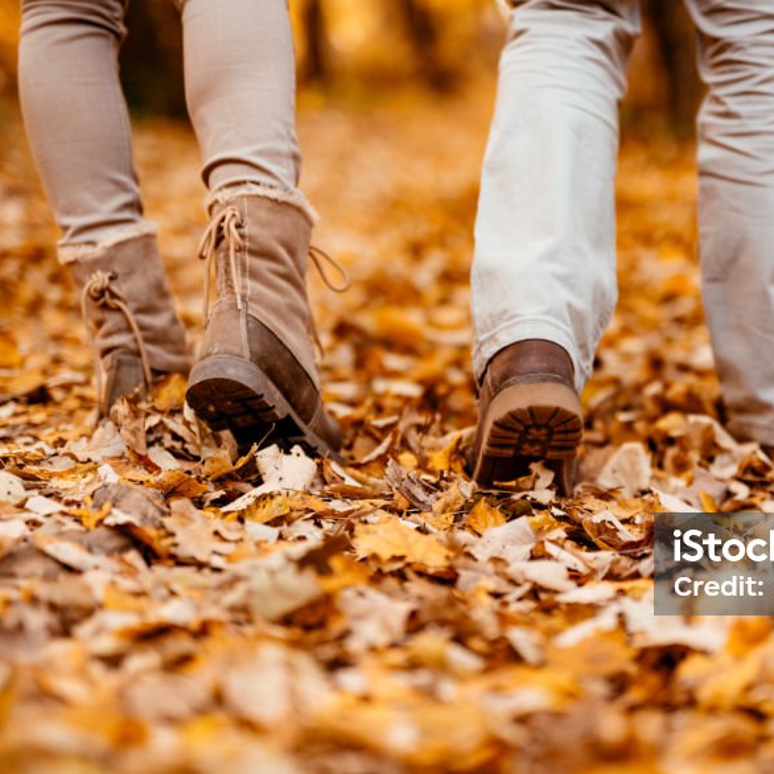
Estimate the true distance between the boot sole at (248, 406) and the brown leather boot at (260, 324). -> 7.7 cm or so.
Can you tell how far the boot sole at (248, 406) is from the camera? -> I'd say 109.9 cm.
